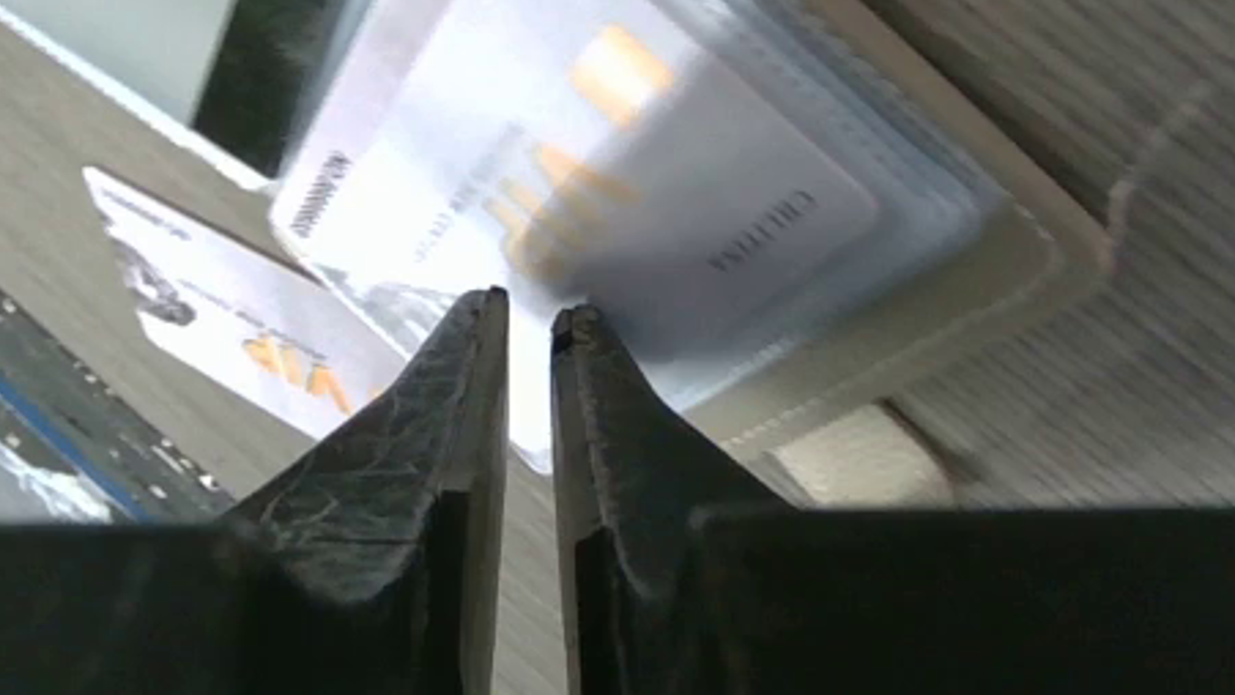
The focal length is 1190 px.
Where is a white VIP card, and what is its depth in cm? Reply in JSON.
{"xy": [568, 165], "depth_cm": 13.2}
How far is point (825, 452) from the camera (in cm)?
15.0
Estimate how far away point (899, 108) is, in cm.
11.0
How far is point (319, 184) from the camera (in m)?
0.16
